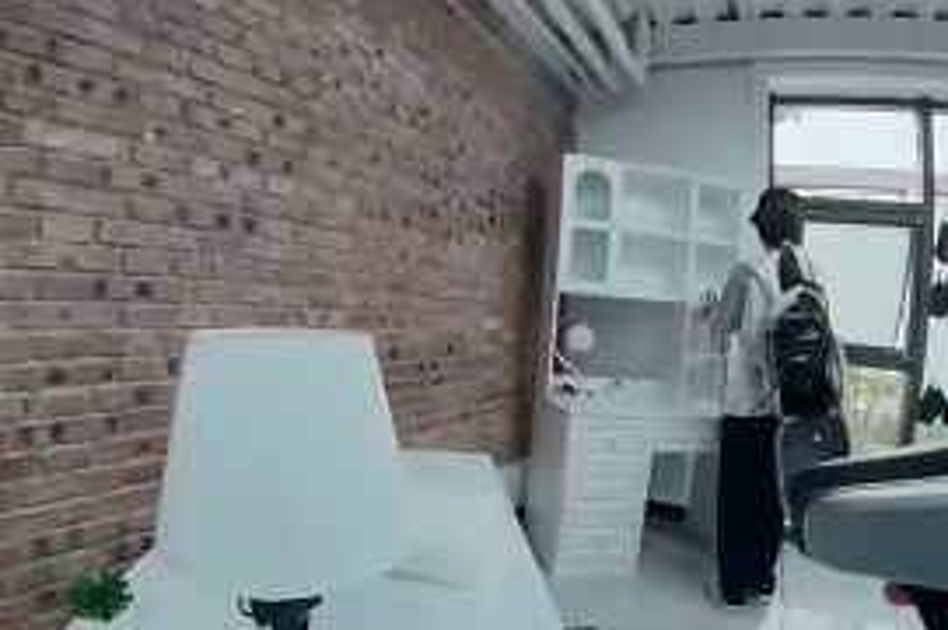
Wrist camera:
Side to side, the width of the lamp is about 0.176m.
